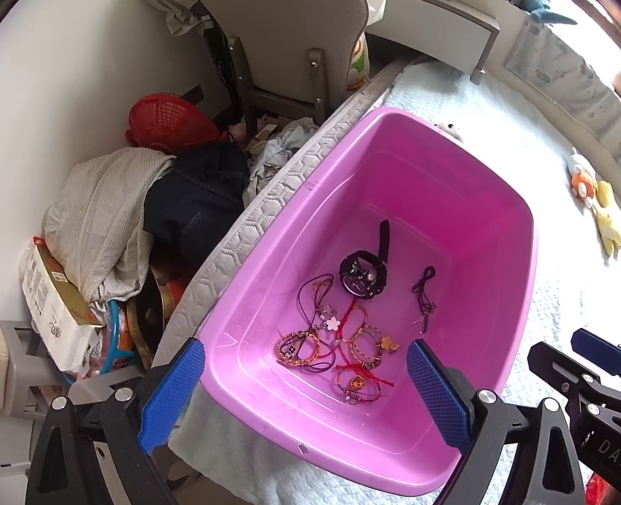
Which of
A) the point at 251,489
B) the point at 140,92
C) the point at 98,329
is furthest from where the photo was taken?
the point at 140,92

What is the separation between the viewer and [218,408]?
0.992 feet

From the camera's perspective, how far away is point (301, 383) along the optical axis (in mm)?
328

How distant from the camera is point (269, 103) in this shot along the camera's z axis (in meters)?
0.749

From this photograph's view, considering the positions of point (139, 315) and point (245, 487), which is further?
point (139, 315)

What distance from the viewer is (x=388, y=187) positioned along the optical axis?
380 millimetres

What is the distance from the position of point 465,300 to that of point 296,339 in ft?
0.813

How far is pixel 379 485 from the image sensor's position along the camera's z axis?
138 mm

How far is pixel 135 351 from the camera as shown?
0.588 m

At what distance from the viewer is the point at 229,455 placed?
28.0 centimetres

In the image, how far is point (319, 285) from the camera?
1.242 ft

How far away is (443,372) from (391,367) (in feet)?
0.973

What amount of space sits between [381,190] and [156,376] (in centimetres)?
38.7

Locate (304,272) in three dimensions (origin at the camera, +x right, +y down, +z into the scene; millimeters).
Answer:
(-8, 28, 358)

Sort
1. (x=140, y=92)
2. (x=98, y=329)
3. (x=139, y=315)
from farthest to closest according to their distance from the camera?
(x=140, y=92), (x=139, y=315), (x=98, y=329)

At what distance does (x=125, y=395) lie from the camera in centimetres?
5.9

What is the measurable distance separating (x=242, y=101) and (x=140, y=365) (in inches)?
35.96

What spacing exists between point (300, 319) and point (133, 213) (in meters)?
0.534

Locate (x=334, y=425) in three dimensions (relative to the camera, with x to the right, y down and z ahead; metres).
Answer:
(0.026, 0.180, 0.229)

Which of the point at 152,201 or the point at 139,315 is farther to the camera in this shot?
the point at 139,315

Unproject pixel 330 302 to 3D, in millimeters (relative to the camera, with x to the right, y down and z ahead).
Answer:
(30, 71, 372)

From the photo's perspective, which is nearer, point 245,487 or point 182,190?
point 245,487

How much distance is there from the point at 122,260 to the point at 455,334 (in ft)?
2.585
